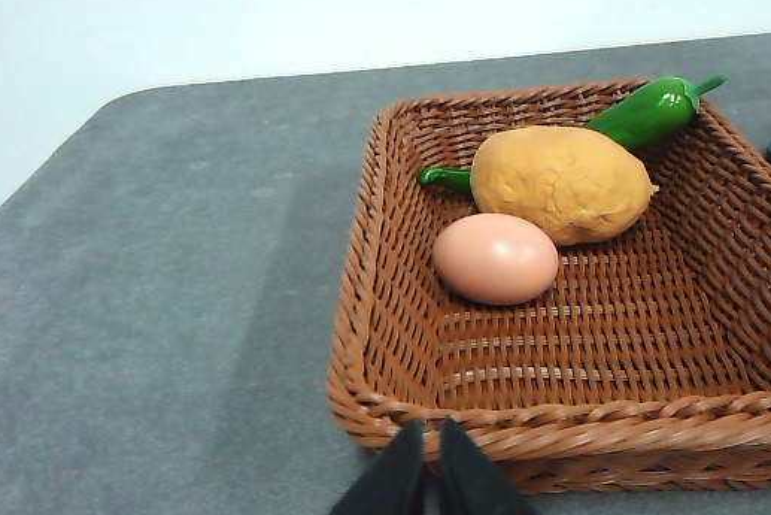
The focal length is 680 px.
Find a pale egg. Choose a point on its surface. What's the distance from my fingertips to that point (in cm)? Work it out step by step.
Where the fingertips would meet: at (437, 439), depth ≈ 12.3 cm
Pale egg: at (495, 257), depth ≈ 30.9 cm
Ahead = object depth − fingertip depth = 30.9 − 12.3 = 18.6 cm
Right of the fingertips ≈ 2.8 cm
Down from the fingertips ≈ -3.9 cm
Distance = √(ahead² + right² + down²) = √(18.6² + 2.8² + (-3.9)²) = 19.2 cm
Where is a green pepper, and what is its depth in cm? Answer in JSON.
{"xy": [644, 109], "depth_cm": 38.0}
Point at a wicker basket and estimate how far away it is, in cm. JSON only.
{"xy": [391, 381], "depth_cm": 24.6}
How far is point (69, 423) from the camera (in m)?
0.297
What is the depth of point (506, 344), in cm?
30.7
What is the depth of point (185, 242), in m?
0.425
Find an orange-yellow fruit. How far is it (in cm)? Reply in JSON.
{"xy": [564, 182], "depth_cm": 33.3}
